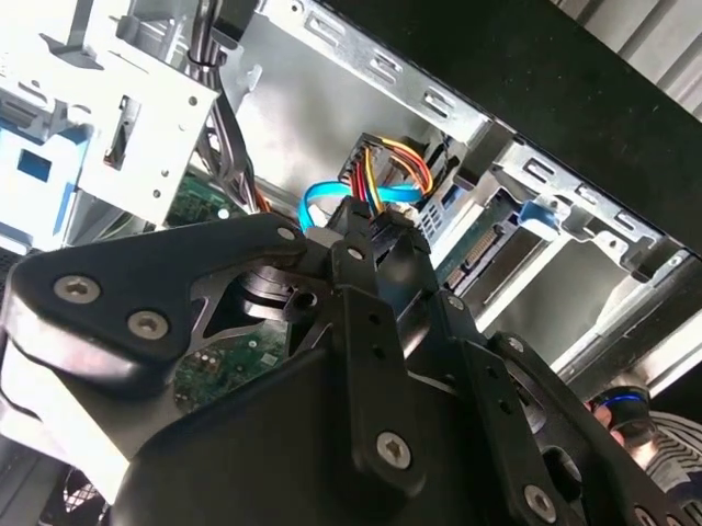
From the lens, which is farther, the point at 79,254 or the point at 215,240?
the point at 215,240

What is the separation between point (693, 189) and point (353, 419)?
0.166m

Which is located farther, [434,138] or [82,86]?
[434,138]

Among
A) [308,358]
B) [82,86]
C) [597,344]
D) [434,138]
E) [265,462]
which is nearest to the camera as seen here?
[265,462]

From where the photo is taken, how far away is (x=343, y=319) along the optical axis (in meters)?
0.086

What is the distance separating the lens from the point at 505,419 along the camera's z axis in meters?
0.080

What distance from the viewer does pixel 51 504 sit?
316 mm

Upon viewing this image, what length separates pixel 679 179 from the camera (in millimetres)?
157

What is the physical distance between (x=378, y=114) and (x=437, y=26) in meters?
0.187

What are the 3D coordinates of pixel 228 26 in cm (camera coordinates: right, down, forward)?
(-3.8, -7.4, 13.5)

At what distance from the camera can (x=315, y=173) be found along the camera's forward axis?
0.335 metres

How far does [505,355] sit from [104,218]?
196 mm

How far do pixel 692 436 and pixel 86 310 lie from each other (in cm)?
87.3

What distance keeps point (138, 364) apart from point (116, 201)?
128 millimetres

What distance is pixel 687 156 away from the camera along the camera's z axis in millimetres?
153

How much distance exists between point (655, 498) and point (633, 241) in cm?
13.2

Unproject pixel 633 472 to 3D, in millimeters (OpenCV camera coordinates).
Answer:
(58, 43, 87)

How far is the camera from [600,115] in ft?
0.477

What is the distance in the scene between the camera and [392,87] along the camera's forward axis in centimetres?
14.5

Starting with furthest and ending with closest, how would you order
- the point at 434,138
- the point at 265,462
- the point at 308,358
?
the point at 434,138 → the point at 308,358 → the point at 265,462

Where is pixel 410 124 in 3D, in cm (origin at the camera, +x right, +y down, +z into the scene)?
(4.5, -10.0, 31.8)

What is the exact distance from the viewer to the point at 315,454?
65 mm

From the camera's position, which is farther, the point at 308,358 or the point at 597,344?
the point at 597,344
